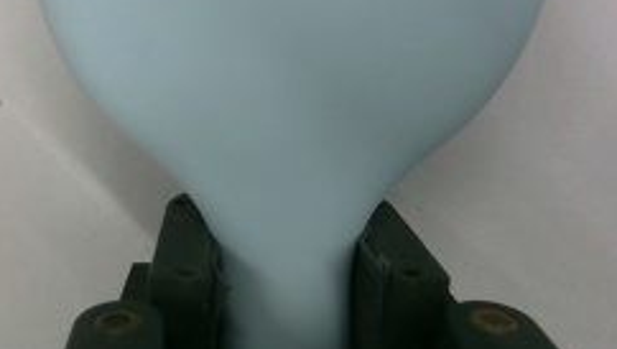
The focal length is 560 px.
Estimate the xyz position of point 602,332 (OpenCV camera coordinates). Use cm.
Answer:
(5.8, 3.2, 11.7)

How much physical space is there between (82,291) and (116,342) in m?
0.05

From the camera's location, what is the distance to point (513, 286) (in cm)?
11.5

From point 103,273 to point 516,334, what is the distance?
0.07 metres

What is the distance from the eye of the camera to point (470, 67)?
0.07 m

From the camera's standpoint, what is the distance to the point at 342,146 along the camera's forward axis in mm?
66

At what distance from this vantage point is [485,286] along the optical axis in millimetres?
114

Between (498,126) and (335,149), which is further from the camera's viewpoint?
(498,126)

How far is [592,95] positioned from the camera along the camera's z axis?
11.5cm

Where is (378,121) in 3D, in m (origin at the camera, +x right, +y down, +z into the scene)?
(0.008, -0.006, 0.066)

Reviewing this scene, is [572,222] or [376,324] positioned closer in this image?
[376,324]

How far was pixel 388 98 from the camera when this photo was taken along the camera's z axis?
65 mm

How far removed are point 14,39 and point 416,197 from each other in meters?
0.08

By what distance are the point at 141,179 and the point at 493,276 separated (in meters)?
0.07

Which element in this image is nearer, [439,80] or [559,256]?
[439,80]

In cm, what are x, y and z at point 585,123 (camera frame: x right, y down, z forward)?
(5.2, -1.0, 11.5)

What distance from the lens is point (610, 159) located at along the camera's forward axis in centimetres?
11.6

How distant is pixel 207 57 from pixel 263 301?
31 mm

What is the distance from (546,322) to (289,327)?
0.07m

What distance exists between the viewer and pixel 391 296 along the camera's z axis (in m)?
0.07

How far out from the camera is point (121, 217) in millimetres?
105
